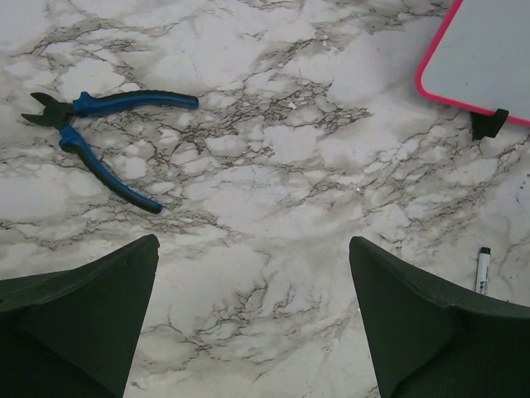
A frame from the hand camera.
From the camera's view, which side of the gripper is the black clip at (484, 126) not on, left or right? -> Left.
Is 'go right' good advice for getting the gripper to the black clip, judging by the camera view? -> Yes.
